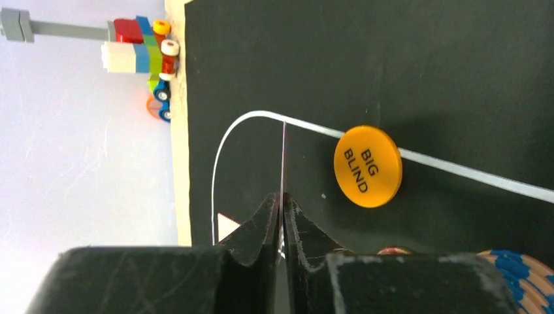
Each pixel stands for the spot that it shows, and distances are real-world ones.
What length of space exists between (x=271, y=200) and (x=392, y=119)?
0.081m

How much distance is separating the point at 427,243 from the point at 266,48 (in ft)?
0.639

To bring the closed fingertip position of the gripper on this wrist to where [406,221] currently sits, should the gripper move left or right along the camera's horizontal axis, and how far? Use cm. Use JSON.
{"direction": "right", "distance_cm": 6.9}

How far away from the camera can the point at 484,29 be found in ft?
0.373

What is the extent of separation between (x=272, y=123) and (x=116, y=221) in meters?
0.542

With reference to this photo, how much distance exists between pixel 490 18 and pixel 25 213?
0.721 m

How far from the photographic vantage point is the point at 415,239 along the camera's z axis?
15.1 cm

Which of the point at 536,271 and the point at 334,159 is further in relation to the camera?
the point at 334,159

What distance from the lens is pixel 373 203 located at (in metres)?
0.167

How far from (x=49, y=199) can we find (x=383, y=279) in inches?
27.21

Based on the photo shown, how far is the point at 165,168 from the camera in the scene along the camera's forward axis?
0.648 metres

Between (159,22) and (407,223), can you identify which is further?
(159,22)

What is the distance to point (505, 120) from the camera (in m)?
0.111

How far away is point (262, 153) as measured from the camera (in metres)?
0.275

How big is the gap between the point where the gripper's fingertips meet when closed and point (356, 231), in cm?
6.6

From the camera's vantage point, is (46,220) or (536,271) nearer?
(536,271)

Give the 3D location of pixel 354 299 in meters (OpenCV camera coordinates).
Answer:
(0.008, 0.015, 0.030)

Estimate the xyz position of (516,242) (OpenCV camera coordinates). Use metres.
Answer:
(0.095, 0.033, 0.113)

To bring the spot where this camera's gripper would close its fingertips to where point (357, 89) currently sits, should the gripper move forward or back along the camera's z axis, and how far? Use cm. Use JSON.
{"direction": "forward", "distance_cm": 2.3}

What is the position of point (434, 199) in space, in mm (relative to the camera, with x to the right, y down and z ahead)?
(75, 19, 139)

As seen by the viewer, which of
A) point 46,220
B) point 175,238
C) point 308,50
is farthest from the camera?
point 175,238

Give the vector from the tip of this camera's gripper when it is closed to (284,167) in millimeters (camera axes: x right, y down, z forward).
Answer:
(4, -21, 97)

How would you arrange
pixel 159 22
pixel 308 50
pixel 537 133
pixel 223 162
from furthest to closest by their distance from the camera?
pixel 159 22 > pixel 223 162 > pixel 308 50 > pixel 537 133

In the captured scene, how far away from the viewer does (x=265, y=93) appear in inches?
10.15

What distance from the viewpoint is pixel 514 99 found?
10.8 centimetres

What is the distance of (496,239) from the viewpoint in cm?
11.9

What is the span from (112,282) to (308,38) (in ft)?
0.659
